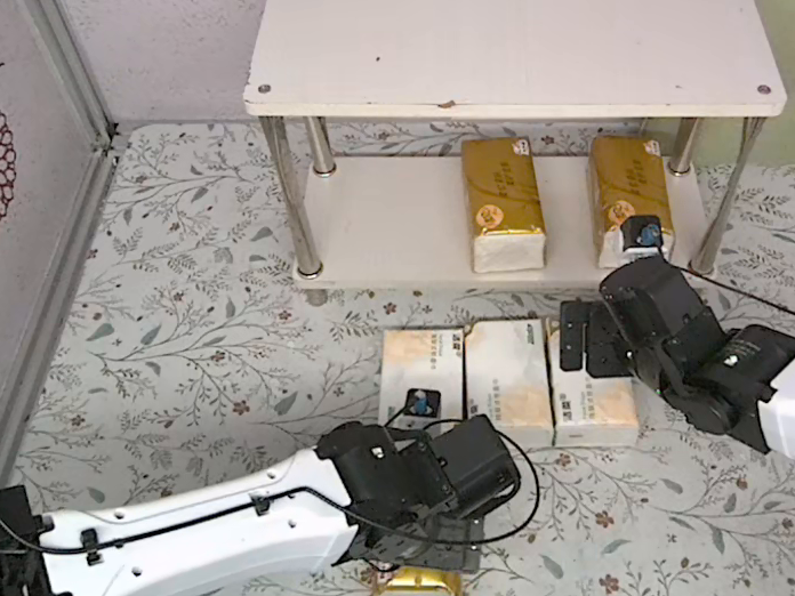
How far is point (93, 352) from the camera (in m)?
1.004
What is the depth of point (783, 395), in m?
0.575
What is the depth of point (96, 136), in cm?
126.0
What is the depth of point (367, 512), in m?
0.538
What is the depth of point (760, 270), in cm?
108.5
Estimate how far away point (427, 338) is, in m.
0.947
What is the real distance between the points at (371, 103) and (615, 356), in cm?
32.1
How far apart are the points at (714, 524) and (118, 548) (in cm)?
62.5
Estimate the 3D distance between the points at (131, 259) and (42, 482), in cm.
29.7
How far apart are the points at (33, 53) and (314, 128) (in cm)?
40.8
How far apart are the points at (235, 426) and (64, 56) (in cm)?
57.2
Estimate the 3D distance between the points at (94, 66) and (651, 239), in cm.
85.6
